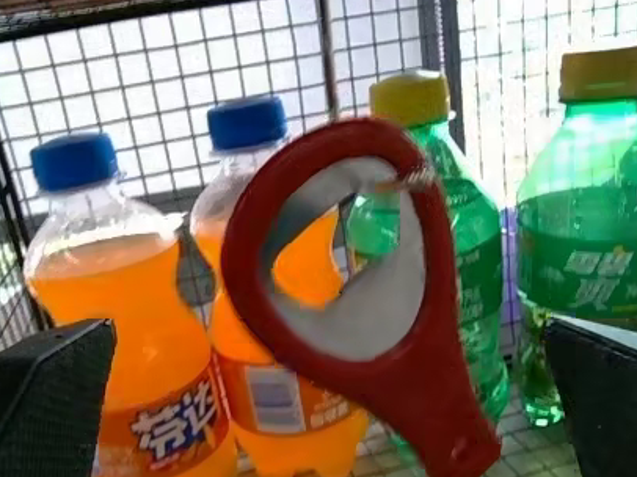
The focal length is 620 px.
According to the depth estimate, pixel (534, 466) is 10.3 inches from the camera.
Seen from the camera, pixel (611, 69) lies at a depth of 9.4 inches.
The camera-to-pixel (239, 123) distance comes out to 9.1 inches.
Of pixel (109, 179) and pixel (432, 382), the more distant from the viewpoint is pixel (109, 179).
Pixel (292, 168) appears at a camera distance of 4.4 inches.
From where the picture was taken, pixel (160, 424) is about 9.0 inches away.
